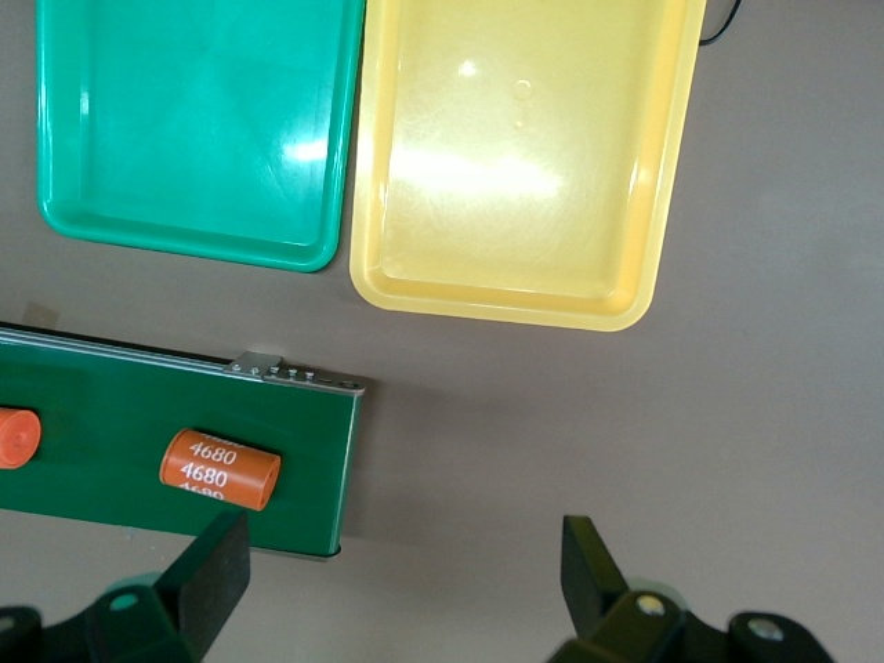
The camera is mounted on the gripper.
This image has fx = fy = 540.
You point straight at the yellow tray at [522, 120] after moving 0.080 m right and 0.207 m up.
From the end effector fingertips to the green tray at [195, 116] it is 0.431 m.
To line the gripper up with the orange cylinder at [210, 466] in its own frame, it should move 0.175 m left and 0.076 m down.
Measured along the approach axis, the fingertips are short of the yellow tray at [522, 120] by 0.321 m.
